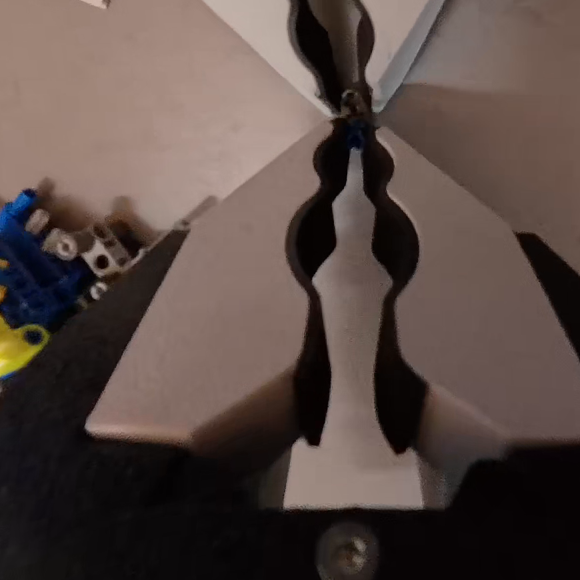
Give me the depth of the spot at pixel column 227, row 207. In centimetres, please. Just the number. 10.3
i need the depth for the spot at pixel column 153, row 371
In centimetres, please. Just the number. 7.8
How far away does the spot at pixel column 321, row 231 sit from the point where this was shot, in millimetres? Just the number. 104
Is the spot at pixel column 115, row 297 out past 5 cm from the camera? Yes.
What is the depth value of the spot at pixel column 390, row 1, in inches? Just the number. 4.0
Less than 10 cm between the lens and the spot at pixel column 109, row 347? Yes.
